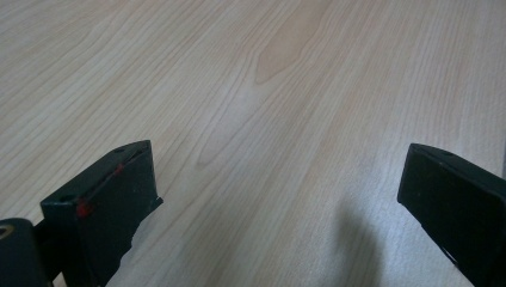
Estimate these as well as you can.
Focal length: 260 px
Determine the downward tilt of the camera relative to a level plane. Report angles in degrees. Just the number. 60
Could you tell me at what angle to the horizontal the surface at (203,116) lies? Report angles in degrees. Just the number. 0
